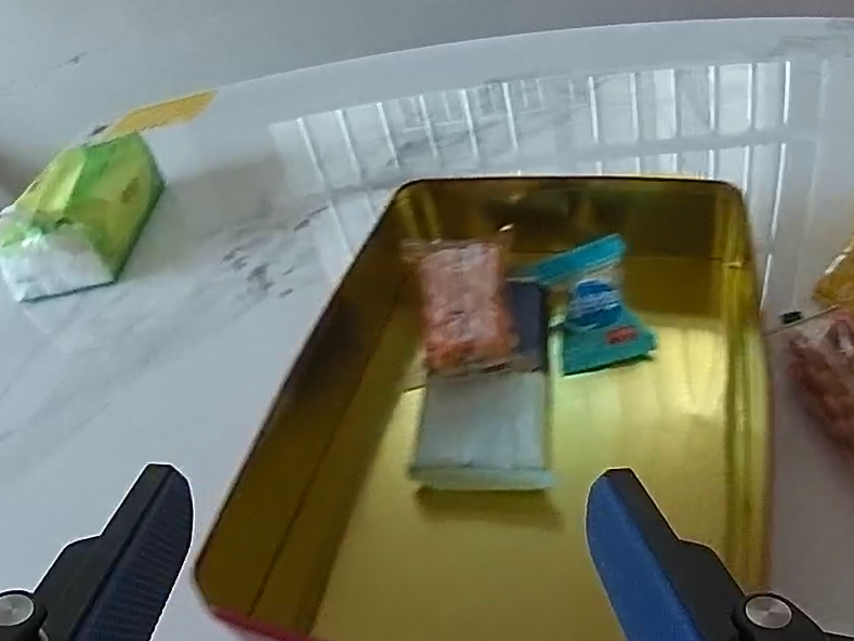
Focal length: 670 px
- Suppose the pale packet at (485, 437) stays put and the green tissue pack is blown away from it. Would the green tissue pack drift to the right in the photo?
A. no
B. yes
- A
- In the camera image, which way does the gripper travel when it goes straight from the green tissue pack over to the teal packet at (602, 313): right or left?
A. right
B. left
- A
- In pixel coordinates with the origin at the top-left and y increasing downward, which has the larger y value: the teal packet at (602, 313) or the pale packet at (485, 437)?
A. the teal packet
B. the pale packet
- B
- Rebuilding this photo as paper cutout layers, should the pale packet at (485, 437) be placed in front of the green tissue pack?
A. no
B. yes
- B
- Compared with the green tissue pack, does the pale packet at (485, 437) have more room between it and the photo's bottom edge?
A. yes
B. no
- B
